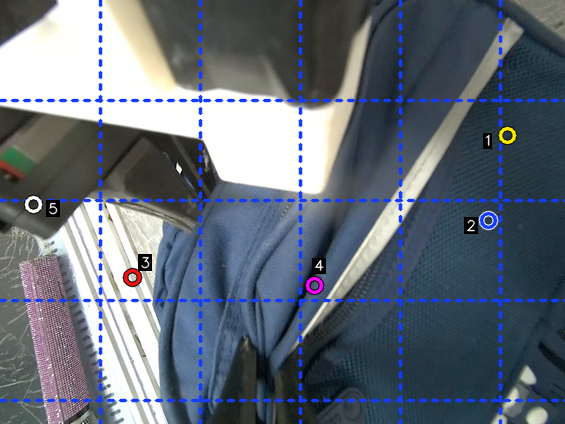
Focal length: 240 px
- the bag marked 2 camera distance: 11.0 cm
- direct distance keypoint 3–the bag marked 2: 35.3 cm
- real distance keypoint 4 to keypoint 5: 10.1 cm
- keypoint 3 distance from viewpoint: 29.9 cm
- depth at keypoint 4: 9.1 cm
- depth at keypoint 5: 7.3 cm
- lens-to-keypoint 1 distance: 11.4 cm
